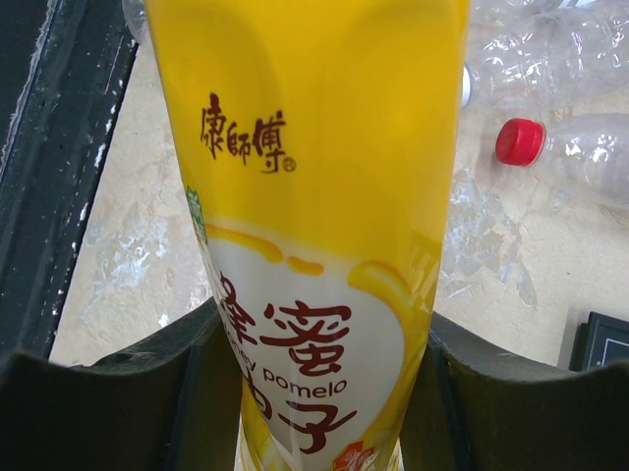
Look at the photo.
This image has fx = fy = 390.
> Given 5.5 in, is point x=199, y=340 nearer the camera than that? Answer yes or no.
yes
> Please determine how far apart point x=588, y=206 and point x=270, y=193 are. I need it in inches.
roughly 12.8 in
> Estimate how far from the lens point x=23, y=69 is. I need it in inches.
Around 11.0 in.
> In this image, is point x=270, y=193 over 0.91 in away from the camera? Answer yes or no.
yes
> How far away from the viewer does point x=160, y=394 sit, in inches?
Maybe 2.7 in.
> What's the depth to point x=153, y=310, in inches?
It's 10.8 in away.
